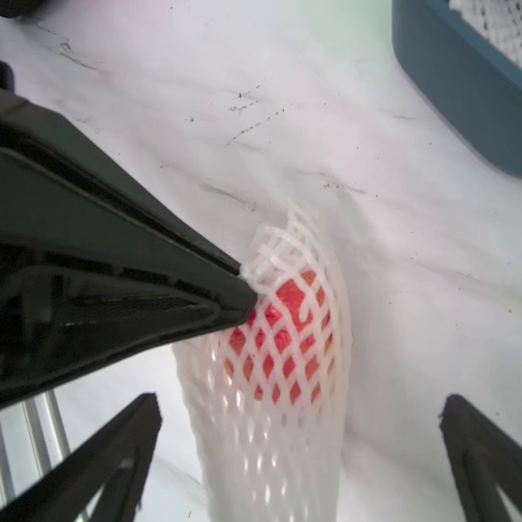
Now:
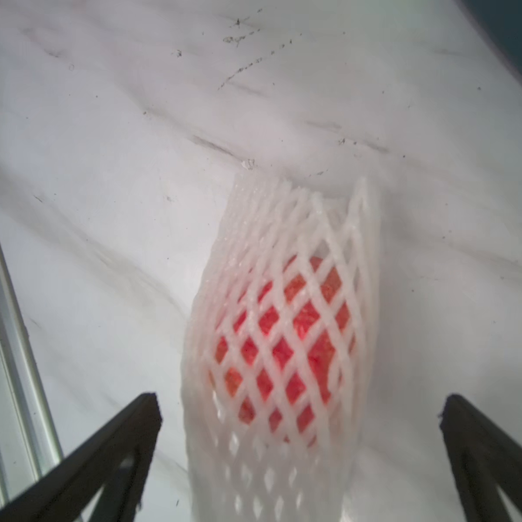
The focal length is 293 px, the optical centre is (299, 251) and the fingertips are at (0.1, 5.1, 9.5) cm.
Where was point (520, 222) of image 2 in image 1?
[469, 244]
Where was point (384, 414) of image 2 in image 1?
[375, 412]
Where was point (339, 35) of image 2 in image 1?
[321, 105]
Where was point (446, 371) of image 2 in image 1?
[422, 368]
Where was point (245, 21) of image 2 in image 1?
[246, 95]
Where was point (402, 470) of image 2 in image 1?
[395, 462]
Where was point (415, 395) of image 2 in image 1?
[399, 392]
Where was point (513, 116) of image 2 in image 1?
[457, 163]
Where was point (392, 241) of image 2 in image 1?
[372, 263]
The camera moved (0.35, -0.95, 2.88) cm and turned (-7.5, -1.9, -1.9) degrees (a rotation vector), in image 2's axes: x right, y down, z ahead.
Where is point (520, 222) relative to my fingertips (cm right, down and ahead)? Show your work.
In image 1: (469, 244)
Lens distortion: small
Corrected for the turn = (469, 244) rotated by (7.5, 1.9, 1.9) degrees = (485, 211)
Disparity in x = 485 - 520 = -35 px
Pixels from centre = 485 - 299 = 186 px
Depth = (focal length * move right - pixels from centre * move ahead) / disparity = (293 * 0.35 - 186 * 2.88) / (-35) = (102.55 - 535.68) / (-35) = -433.13 / (-35) = 12.4 cm
Right of the camera = (x - centre x) * depth / focal length = (520 - 299) * 12.4 / 293 = 9.4 cm
Down from the camera = (y - centre y) * depth / focal length = (222 - 251) * 12.4 / 293 = -1.2 cm
From the fingertips = (right, down, depth) - fingertips = (9.4, -1.2, 12.4) - (0.1, 5.1, 9.5) = (9.3, -6.3, 2.9) cm
Between the fingers? no
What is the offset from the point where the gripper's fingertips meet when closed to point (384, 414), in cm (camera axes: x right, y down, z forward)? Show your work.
In image 1: (375, 412)
Lens distortion: small
Corrected for the turn = (375, 412) rotated by (7.5, 1.9, 1.9) degrees = (376, 369)
Disparity in y = 369 - 414 = -45 px
Pixels from centre = 369 - 251 = 118 px
Depth = (focal length * move down - pixels from centre * move ahead) / disparity = (293 * (-0.95) - 118 * 2.88) / (-45) = (-278.35 - 339.84) / (-45) = -618.19 / (-45) = 13.7 cm
Right of the camera ~ 4.0 cm
Down from the camera ~ 7.2 cm
From the fingertips = (right, down, depth) - fingertips = (4.0, 7.2, 13.7) - (0.1, 5.1, 9.5) = (3.9, 2.1, 4.2) cm
Between the fingers? no
